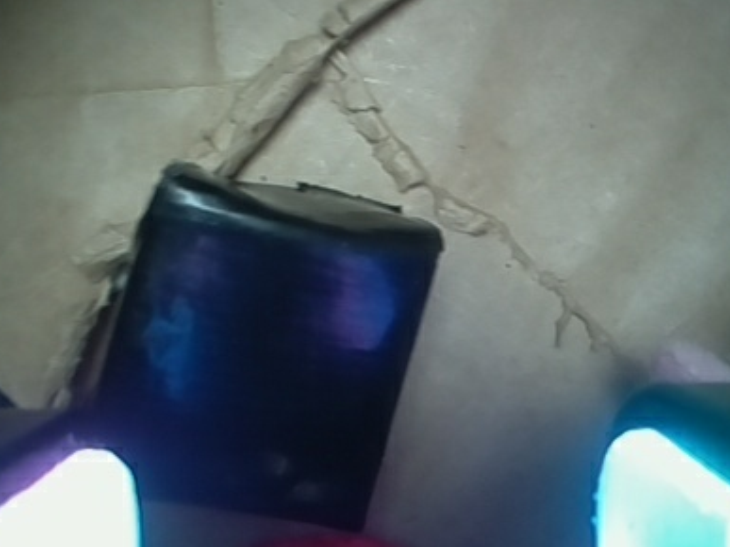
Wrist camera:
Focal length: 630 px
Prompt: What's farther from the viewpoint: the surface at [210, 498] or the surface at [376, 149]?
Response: surface at [376, 149]

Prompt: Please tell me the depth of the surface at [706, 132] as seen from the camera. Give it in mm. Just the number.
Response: 106

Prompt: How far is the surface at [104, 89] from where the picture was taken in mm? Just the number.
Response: 104

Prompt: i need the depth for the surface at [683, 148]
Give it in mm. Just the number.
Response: 106

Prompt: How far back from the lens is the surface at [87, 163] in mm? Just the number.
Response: 105

